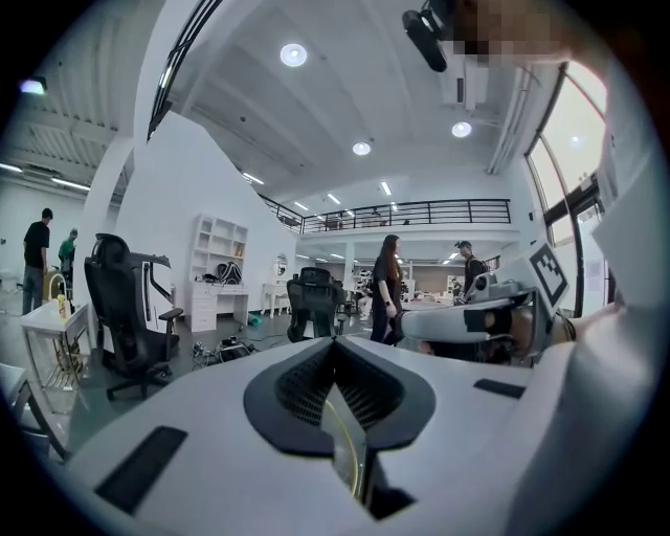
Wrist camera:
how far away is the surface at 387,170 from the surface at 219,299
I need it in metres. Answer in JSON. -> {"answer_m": 6.26}
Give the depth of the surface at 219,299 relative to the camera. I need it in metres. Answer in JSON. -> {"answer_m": 2.60}
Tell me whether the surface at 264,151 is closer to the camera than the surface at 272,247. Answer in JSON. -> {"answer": false}
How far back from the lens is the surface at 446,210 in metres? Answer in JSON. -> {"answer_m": 4.13}
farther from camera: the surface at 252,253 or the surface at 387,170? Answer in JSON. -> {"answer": "surface at 387,170"}
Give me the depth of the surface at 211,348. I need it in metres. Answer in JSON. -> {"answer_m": 1.49}
